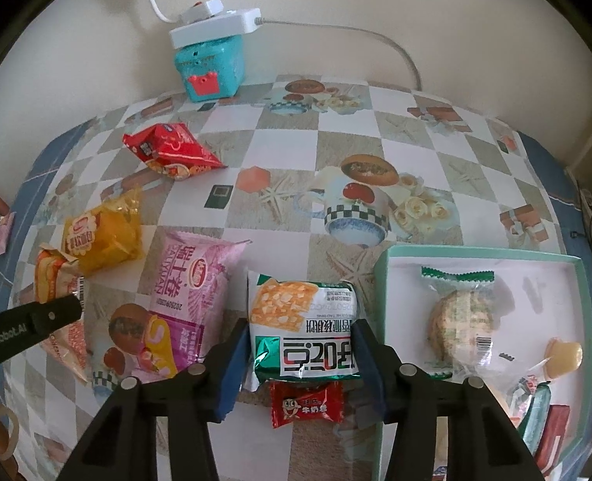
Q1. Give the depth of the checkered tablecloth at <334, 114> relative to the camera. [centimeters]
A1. roughly 24.5 cm

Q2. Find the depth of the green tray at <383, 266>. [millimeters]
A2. roughly 133 mm

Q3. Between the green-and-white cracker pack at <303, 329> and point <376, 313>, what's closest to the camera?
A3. the green-and-white cracker pack at <303, 329>

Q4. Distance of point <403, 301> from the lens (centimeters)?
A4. roughly 14.4 cm

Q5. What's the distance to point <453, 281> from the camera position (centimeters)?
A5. roughly 14.0 cm

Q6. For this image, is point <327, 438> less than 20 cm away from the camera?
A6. yep

